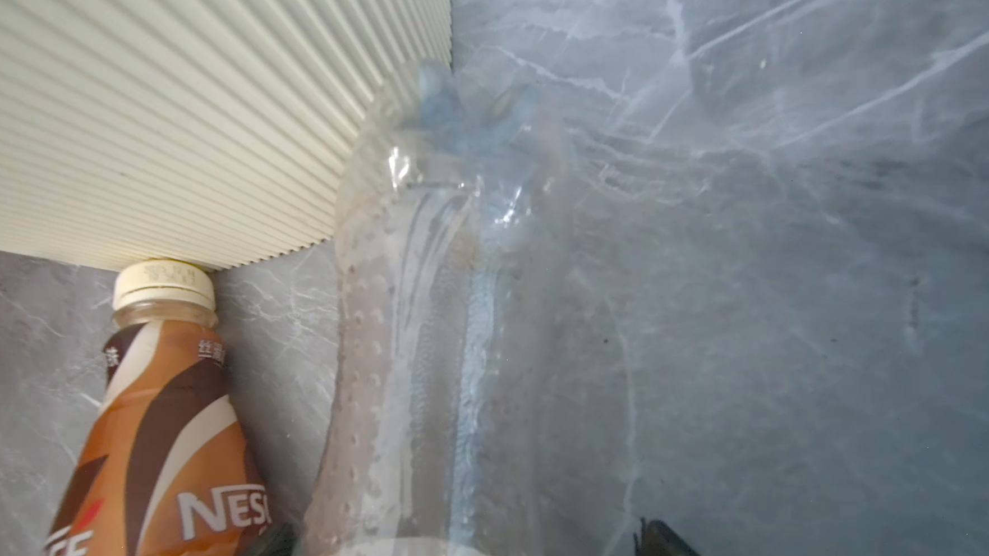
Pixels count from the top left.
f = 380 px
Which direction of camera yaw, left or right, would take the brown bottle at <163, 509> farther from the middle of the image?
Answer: right
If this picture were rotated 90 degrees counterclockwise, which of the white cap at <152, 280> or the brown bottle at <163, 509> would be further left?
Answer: the white cap
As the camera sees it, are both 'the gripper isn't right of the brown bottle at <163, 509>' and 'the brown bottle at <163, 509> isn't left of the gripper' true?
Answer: no
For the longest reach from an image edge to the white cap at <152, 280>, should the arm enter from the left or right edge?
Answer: right
